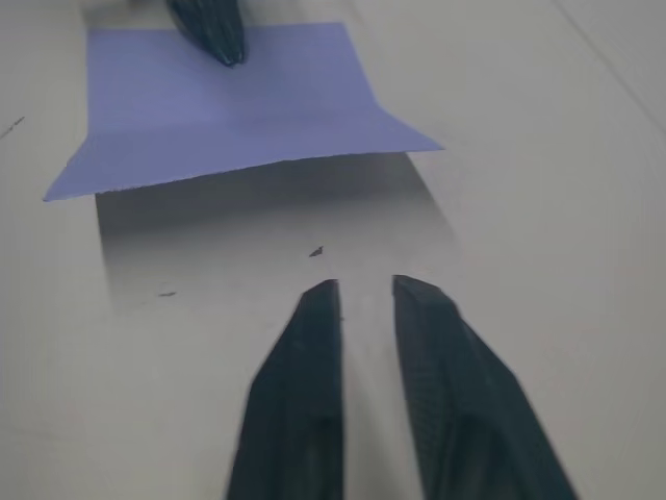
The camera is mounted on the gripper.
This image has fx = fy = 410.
Prompt: Estimate, in the real 3D scene, the distance from point x=77, y=281 to point x=191, y=329. (Unit: centimetres) Round it.
Response: around 4 cm

Prompt: Determine whether point x=260, y=279 or point x=352, y=118 is closer to the camera.
Response: point x=260, y=279

Prompt: 5 cm: is point x=191, y=329 farther than that from the camera? Yes or no?
Response: yes

Prompt: Let me check the distance from point x=260, y=279 to point x=352, y=118. (Unit: centimetres) Round it.
Response: around 8 cm

